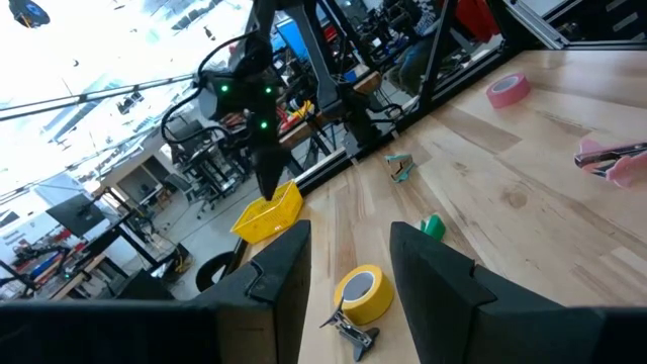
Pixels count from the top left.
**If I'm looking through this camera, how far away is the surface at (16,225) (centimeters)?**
Approximately 322.0 centimeters.

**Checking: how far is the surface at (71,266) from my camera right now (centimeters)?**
Its depth is about 318.7 centimeters.

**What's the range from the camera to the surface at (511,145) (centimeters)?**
Roughly 43.0 centimeters from the viewpoint.

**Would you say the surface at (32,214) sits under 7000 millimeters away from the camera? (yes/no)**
yes

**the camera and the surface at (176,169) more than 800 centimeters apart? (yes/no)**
no

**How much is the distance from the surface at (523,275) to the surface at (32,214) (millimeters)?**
Approximately 4448 millimeters.

